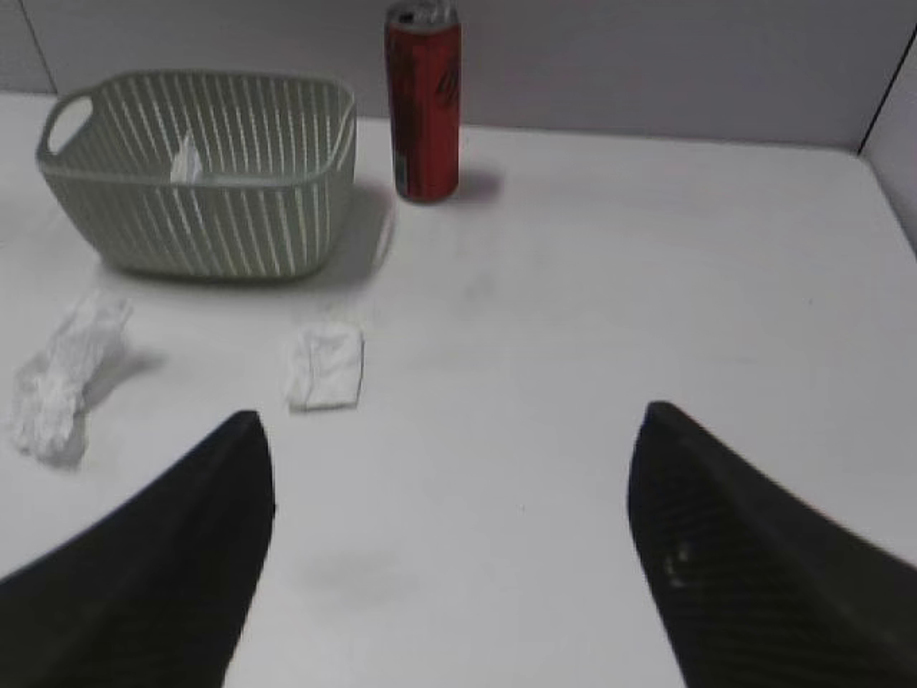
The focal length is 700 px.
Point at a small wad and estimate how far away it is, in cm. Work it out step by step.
Position in the image: (323, 367)
Edges: (290, 366), (363, 366)
Size in the image = 363 - 290 = 73 px
Actual size ≈ 4.8 cm
Distance from the camera = focal length × actual size / size in the image = 700 × 4.8 / 73 = 46.0 cm
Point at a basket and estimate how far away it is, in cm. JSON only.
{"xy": [217, 217], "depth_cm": 46.5}
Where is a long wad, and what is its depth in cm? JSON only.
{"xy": [60, 380], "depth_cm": 43.1}
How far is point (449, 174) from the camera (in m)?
0.59
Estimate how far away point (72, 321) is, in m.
0.45
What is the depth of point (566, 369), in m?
0.46
